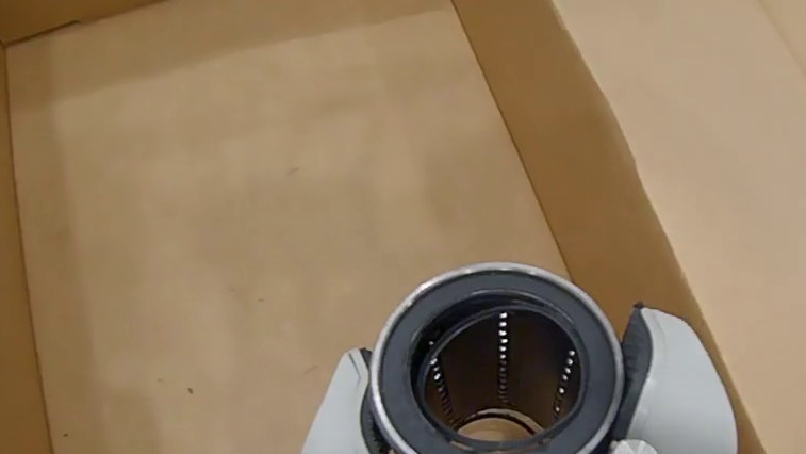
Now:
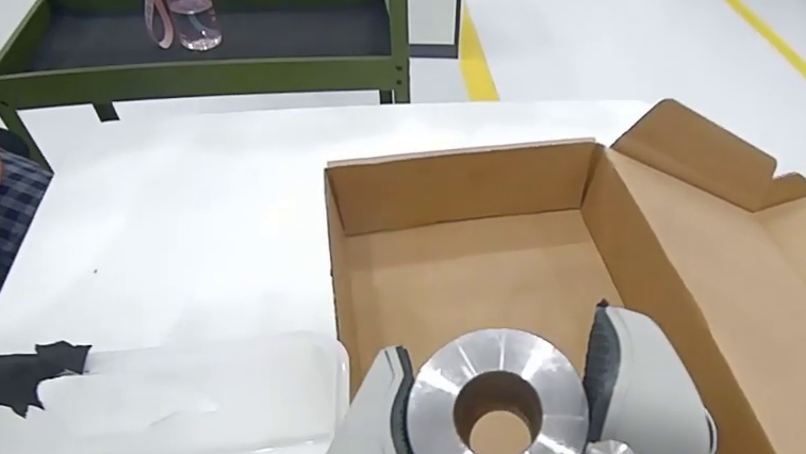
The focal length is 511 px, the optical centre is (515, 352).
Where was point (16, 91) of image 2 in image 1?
out of view
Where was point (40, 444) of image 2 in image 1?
out of view
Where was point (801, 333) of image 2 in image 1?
[799, 158]
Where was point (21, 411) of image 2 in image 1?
out of view
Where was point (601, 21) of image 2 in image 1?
out of view
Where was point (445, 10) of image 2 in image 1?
out of view
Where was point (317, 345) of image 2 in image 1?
out of view
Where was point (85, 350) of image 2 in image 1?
out of view
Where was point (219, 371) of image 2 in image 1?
out of view
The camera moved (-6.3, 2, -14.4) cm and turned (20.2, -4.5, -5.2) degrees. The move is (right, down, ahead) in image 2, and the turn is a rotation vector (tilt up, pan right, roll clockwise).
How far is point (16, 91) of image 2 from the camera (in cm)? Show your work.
In image 1: out of view, so can't triangulate
Estimated depth ≈ 73.8 cm
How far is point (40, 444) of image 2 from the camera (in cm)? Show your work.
In image 1: out of view, so can't triangulate
Estimated depth ≈ 26.8 cm
